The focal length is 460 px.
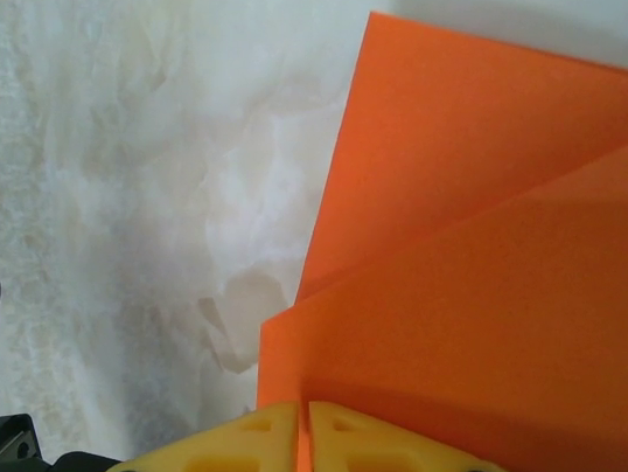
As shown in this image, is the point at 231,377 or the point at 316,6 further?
the point at 231,377

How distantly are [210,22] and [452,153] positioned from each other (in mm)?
77

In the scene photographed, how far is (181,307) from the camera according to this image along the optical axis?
139 mm

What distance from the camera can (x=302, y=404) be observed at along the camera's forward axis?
9.3 centimetres

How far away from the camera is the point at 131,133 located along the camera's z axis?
15.3 cm

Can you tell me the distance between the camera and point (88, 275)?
0.655 feet

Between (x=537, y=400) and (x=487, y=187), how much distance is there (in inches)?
1.18

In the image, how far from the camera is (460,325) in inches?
2.69

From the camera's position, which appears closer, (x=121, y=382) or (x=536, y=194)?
(x=536, y=194)

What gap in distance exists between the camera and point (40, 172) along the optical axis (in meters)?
0.241

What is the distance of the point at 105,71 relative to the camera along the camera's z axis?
0.538ft

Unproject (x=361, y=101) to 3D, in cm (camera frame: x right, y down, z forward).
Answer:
(0.8, -2.3, 7.9)

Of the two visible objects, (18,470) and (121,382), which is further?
(121,382)

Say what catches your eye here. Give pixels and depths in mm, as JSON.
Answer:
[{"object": "paper", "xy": [513, 316], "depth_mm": 63}]

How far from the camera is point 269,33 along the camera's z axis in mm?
99

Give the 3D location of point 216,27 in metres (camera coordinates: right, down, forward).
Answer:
(-0.024, -0.051, 0.113)

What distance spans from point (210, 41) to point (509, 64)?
79 millimetres
